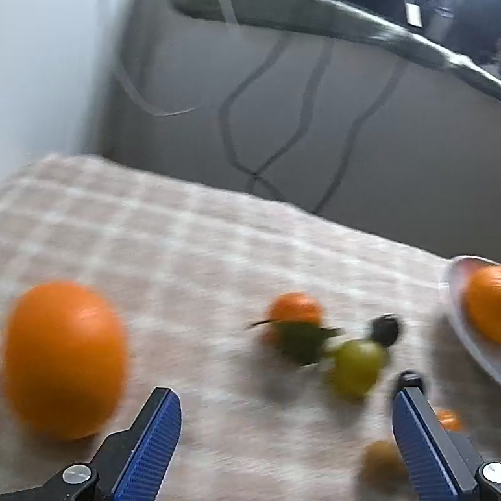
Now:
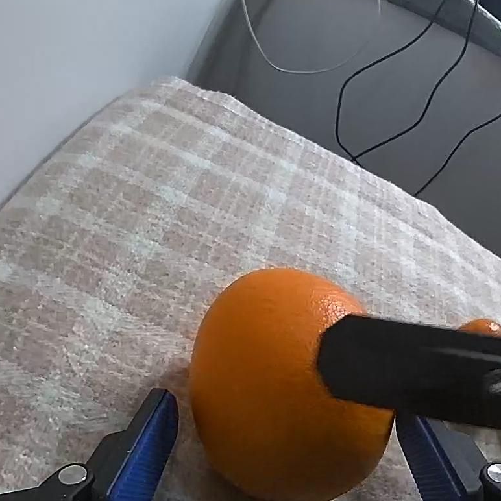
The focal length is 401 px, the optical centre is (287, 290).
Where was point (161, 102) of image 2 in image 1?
[34, 177]
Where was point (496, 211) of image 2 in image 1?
[413, 192]
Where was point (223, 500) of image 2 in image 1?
[37, 442]
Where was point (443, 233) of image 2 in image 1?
[292, 225]
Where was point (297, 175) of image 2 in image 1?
[138, 209]
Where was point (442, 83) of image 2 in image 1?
[317, 85]
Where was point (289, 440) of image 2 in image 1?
[26, 380]
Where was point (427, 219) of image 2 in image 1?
[274, 216]
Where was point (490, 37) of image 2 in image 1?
[353, 29]
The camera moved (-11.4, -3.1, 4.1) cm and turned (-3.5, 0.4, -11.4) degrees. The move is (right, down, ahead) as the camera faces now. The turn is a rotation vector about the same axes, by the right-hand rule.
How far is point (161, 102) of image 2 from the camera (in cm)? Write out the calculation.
Same point in image 1: (34, 177)
Lens distortion: too large to triangulate
Depth ≈ 24.1 cm
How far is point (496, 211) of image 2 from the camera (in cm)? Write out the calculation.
Same point in image 1: (413, 192)
Lens distortion: too large to triangulate
Depth ≈ 62.3 cm
